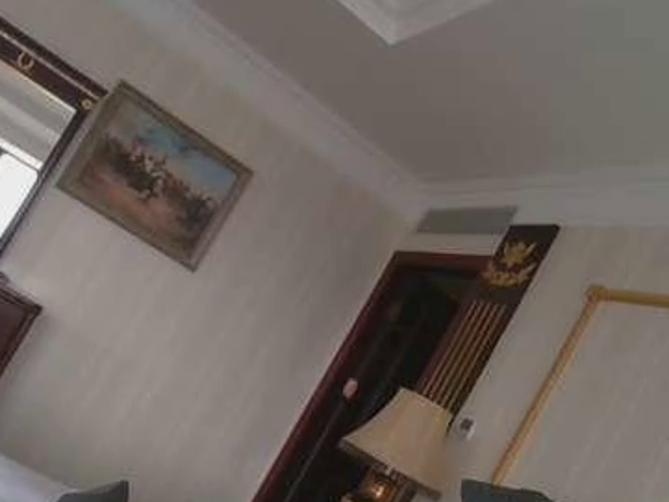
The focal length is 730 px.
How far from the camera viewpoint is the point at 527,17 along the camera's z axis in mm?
2529

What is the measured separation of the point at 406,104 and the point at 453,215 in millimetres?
713

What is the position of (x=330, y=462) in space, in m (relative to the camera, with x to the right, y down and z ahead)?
(-0.019, 1.132, 3.848)

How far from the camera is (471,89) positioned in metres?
3.09

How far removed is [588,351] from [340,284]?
5.380 feet

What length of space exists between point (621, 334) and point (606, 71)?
0.88 meters

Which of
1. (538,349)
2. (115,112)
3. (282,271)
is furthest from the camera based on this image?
(282,271)

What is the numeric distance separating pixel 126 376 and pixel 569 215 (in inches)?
85.55

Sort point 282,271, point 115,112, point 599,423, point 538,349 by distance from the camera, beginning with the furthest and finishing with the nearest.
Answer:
point 282,271 > point 115,112 > point 538,349 > point 599,423

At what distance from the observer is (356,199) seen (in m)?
4.08

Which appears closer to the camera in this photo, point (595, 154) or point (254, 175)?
point (595, 154)

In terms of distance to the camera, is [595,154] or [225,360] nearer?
[595,154]

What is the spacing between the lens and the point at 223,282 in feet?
12.30

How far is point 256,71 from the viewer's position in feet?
12.33

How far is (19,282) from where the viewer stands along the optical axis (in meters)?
3.29

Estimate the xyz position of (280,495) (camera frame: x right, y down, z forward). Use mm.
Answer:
(-284, 1305, 3791)

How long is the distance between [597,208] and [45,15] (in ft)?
8.34

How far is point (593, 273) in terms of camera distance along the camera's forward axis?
2.89m

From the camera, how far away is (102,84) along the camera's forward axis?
11.271 feet

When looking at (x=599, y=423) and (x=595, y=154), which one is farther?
(x=595, y=154)

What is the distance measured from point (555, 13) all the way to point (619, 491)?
149.1 cm

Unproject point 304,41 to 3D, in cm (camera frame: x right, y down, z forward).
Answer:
(-14.0, -92.6, 337.6)

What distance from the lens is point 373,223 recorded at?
4.13 m
